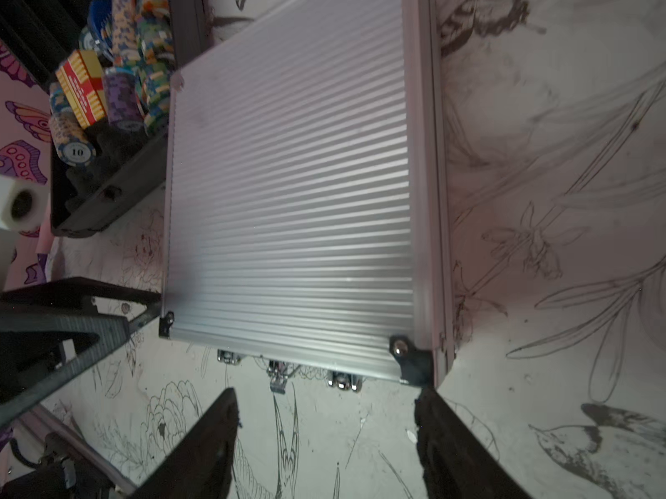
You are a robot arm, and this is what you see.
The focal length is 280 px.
Question: What's the extra depth of pixel (142, 361) beyond pixel (336, 292) in centimetres? Roughly is fine. Just the number.
Answer: 19

Question: From this vantage point, how far off is pixel (533, 85) in centimetres? Roughly is fine. Just the number.
Answer: 16

Question: Tell me the distance between the camera and pixel (605, 209). Give it in centimetres. Roughly is fine. Just the number.
Answer: 14

Question: Let me know the depth of pixel (43, 100). Give it in centimetres. Roughly is fine. Just the number.
Answer: 59

